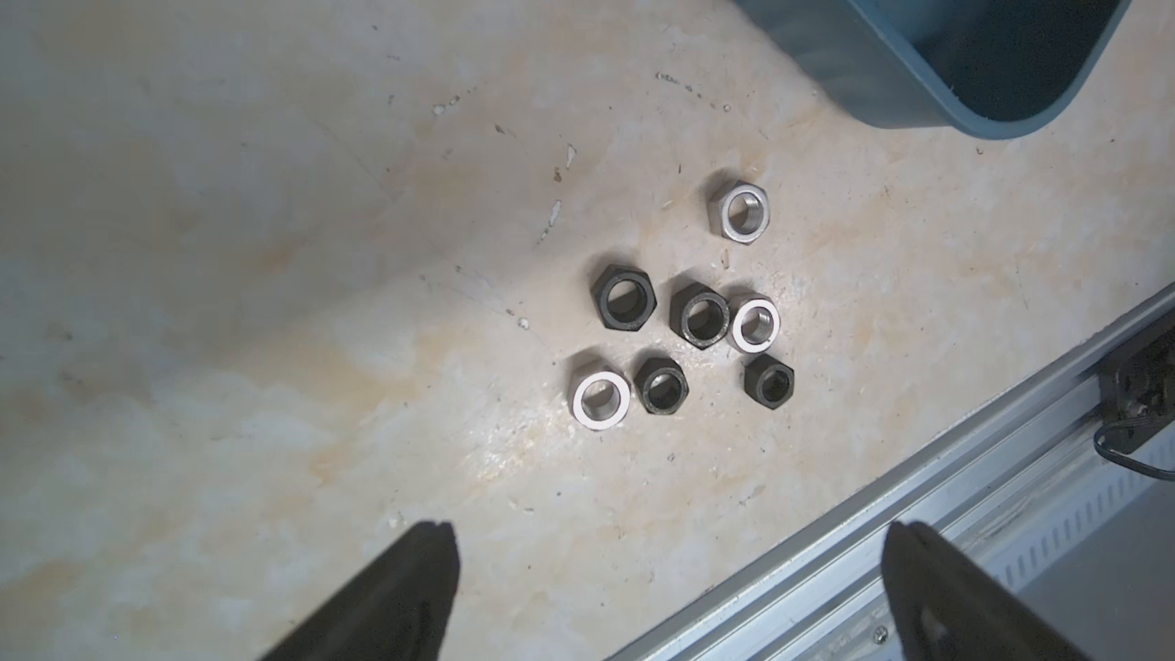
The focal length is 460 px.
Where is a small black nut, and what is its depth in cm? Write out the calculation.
Location: (698, 311)
Endpoints: (673, 296), (726, 334)
Span in pixels = √((726 − 673)² + (334 − 296)²) = 65 px
True span ≈ 2.7 cm
Distance = focal length × true span / span in pixels = 460 × 2.7 / 65 = 19.1 cm
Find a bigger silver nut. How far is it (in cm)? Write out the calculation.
Location: (739, 207)
Endpoints: (709, 200), (768, 222)
Span in pixels = √((768 − 709)² + (222 − 200)²) = 63 px
True span ≈ 2.7 cm
Distance = focal length × true span / span in pixels = 460 × 2.7 / 63 = 19.7 cm
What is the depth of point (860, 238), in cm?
23.0
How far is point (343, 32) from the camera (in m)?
0.152
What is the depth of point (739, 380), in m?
0.221
